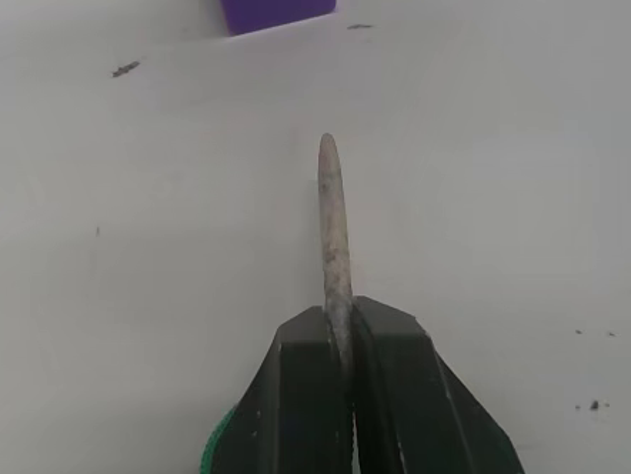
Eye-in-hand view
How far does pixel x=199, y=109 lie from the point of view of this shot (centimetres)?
13.9
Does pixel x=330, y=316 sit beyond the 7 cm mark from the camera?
yes
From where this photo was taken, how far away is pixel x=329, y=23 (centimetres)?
14.8
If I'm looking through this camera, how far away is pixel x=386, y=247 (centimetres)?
11.6
